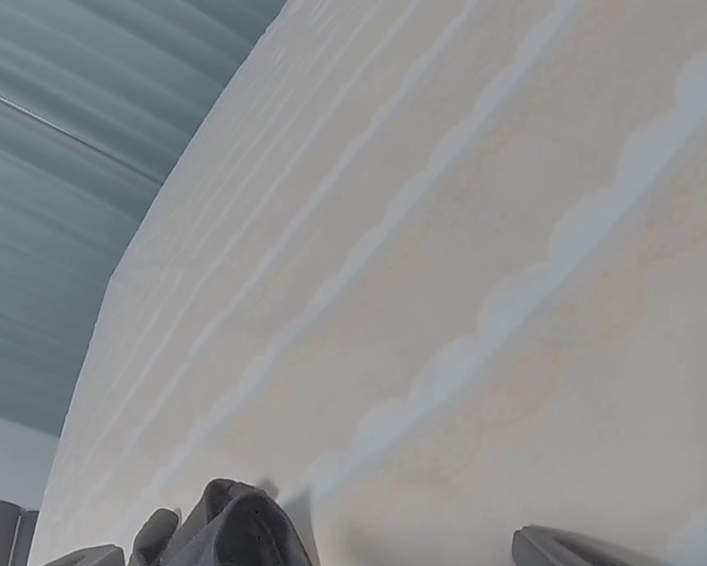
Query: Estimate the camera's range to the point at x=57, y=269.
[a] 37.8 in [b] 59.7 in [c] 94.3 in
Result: b
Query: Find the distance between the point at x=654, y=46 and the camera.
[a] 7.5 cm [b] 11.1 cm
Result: b
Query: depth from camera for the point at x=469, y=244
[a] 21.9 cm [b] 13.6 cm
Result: b
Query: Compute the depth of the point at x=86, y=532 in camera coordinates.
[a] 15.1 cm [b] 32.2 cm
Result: b
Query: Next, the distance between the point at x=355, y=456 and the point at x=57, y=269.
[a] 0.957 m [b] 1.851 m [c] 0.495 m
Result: b
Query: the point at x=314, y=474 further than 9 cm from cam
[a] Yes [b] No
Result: a
